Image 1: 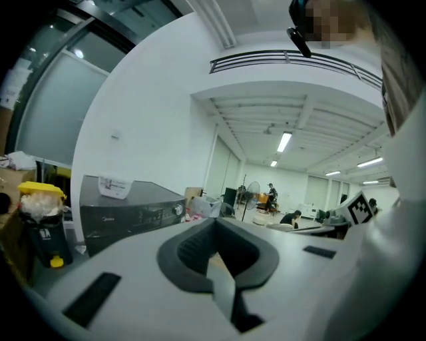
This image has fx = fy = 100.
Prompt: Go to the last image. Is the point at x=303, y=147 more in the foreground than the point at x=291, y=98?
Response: no

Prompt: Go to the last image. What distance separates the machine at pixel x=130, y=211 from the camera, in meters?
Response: 0.32

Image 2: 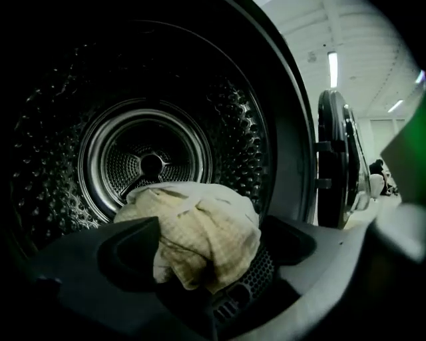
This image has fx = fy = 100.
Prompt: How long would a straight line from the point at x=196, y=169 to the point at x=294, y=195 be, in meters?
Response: 0.43

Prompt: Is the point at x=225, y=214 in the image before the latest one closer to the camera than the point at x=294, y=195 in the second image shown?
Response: no

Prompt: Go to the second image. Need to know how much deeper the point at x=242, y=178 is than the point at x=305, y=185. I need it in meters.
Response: 0.24

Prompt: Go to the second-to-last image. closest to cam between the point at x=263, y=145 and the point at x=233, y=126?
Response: point at x=233, y=126

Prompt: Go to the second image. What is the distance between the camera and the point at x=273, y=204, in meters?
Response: 0.19

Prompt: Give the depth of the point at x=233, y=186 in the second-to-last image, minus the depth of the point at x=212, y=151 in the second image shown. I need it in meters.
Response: 4.67

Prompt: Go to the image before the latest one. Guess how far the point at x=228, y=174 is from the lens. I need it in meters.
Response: 4.30

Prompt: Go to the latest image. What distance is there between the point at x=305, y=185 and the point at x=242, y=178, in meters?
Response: 0.25

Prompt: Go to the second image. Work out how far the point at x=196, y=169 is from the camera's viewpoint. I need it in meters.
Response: 0.51

